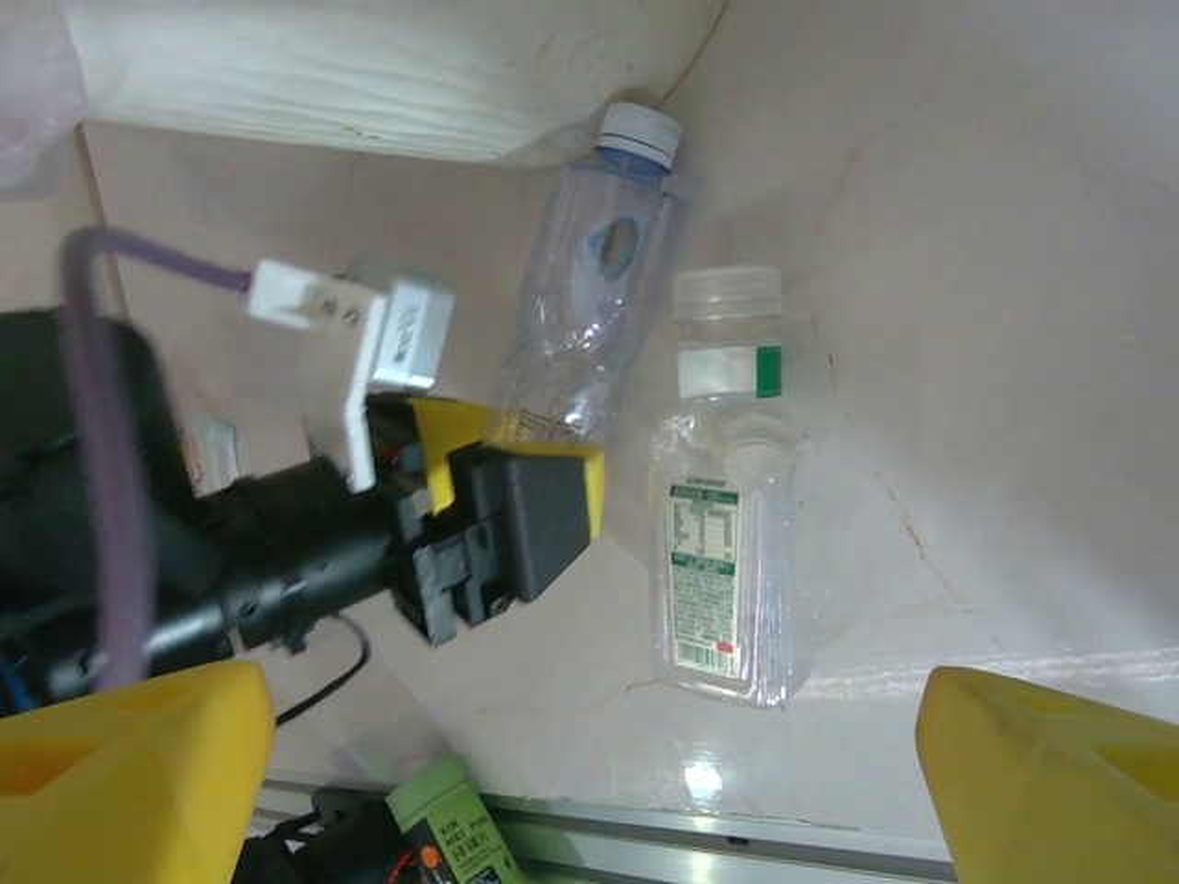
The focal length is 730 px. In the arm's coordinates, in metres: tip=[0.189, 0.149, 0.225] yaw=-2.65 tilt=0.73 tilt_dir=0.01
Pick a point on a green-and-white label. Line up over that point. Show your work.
Green-and-white label: at (702, 507)
Spot straight below the gripper: (966, 466)
Gap right in the picture ~ -0.076 m
Gap up in the picture ~ -0.016 m
Picture right, in the arm's axes = (cos(yaw), sin(yaw)) = (cos(-2.65), sin(-2.65)) = (-0.882, -0.472)
Picture up, in the arm's axes = (-sin(yaw), cos(yaw)) = (0.472, -0.882)
Move = gap right * picture right + gap up * picture up = -0.076 * (-0.882, -0.472) + (-0.016) * (0.472, -0.882) = (0.059, 0.050) m
Goal = tip + move = (0.189, 0.149) + (0.059, 0.050) = (0.248, 0.199) m
Length of the move = sqrt(0.059**2 + 0.050**2) = 0.077 m
Lined up to begin with (within 0.02 m)? 0.077 >= 0.02, so no
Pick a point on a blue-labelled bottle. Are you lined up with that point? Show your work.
Blue-labelled bottle: at (595, 284)
Spot straight below the gripper: (966, 466)
Gap right in the picture ~ -0.135 m
Gap up in the picture ~ 0.067 m
Picture right, in the arm's axes = (cos(yaw), sin(yaw)) = (cos(-2.65), sin(-2.65)) = (-0.882, -0.472)
Picture up, in the arm's axes = (-sin(yaw), cos(yaw)) = (0.472, -0.882)
Move = gap right * picture right + gap up * picture up = -0.135 * (-0.882, -0.472) + 0.067 * (0.472, -0.882) = (0.151, 0.005) m
Goal = tip + move = (0.189, 0.149) + (0.151, 0.005) = (0.340, 0.154) m
Length of the move = sqrt(0.151**2 + 0.005**2) = 0.151 m
Lined up (within 0.02 m)? 0.151 >= 0.02, so no
